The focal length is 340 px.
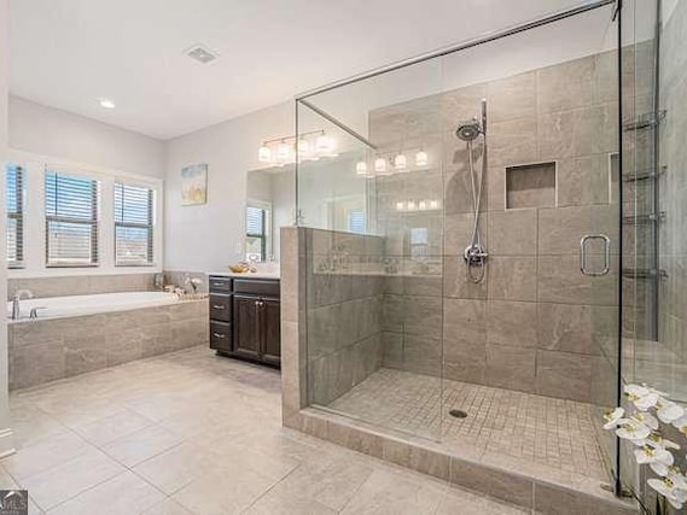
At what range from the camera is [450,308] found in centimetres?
278

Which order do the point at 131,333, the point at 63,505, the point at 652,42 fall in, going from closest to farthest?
the point at 63,505 < the point at 652,42 < the point at 131,333

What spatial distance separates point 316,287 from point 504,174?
65.0 inches

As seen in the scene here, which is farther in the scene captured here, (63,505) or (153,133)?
(153,133)

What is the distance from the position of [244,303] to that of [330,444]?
1705 mm

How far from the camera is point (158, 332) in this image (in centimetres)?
353

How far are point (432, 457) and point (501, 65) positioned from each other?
2727mm

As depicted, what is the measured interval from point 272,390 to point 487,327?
1765mm

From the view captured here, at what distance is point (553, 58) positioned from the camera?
245 cm

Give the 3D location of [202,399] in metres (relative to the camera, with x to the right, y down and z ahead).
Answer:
(-1.04, 1.05, 2.49)

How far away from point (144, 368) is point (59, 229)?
6.91ft

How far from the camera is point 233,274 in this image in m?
3.36

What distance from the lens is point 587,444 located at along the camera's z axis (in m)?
1.82

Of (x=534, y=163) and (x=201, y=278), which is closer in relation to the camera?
(x=534, y=163)

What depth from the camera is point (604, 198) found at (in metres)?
2.21

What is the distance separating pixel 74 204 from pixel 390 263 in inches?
153

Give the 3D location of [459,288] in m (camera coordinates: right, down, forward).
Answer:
(0.93, 0.25, 2.76)

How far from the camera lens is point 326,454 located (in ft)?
6.03

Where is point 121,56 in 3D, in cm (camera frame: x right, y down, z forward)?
(-185, -168, 280)

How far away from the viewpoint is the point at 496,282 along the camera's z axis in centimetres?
263

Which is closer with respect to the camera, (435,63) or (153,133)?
(435,63)

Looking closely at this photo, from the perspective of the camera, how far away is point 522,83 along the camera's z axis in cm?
253

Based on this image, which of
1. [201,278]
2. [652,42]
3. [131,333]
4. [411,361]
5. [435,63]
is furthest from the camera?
[201,278]
